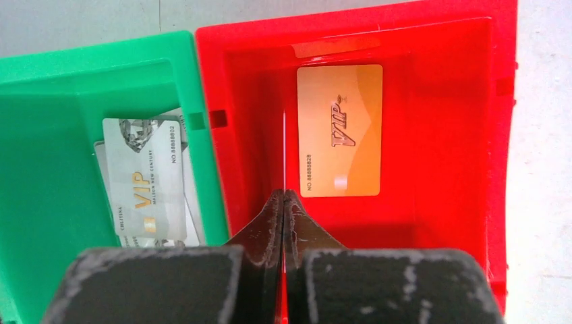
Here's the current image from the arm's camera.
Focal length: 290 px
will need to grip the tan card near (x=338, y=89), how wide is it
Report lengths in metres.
Approximately 0.052 metres

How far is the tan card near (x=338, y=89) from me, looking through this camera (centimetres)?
Approximately 18.0 centimetres

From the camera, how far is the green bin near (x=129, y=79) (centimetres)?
Approximately 17.9 centimetres

